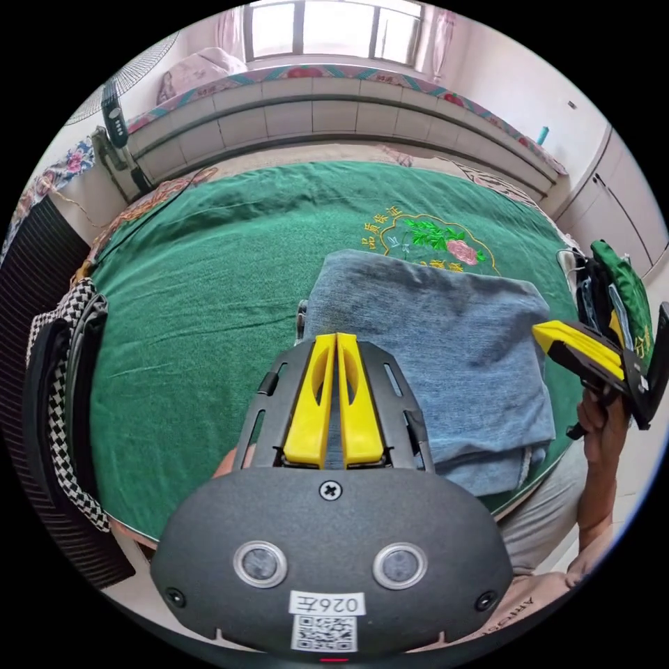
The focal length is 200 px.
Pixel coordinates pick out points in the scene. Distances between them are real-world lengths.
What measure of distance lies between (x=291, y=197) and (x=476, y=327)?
42.7 centimetres

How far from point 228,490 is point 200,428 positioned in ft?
0.735

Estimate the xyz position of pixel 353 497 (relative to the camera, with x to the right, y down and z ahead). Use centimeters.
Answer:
(0.5, 4.5, 4.4)

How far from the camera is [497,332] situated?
22.1 cm

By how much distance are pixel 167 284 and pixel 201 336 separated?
15.9cm

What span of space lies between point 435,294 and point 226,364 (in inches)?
11.44

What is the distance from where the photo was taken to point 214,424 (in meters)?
0.204

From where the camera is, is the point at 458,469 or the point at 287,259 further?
the point at 287,259

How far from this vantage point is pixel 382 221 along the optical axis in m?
0.335

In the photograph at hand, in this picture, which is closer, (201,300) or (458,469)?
(458,469)

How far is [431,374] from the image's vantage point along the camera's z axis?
219 mm

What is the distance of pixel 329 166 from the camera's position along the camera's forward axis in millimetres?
380

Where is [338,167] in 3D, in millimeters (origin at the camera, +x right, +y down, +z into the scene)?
(3, -431, 377)

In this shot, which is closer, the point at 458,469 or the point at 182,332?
the point at 458,469

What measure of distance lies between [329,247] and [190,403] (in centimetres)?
31.2

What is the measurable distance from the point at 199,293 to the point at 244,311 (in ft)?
0.329

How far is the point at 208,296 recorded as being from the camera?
26.4 centimetres

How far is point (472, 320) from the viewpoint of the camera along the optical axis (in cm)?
23.2

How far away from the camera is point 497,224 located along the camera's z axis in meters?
0.380

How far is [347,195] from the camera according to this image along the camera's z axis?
0.354 metres

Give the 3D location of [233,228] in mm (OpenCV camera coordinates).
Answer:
(-212, -226, 328)
